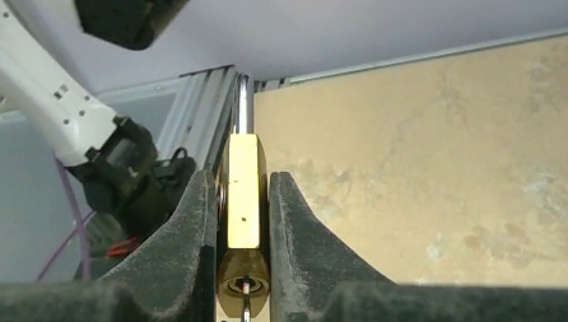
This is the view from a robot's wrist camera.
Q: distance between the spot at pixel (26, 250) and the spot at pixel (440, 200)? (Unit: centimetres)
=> 52.3 cm
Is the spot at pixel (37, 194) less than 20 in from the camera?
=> No
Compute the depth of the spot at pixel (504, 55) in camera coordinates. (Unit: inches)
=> 26.9 in
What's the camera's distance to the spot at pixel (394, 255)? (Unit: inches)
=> 21.3 in
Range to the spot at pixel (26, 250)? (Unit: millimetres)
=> 717 mm
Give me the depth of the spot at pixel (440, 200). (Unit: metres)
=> 0.568 m
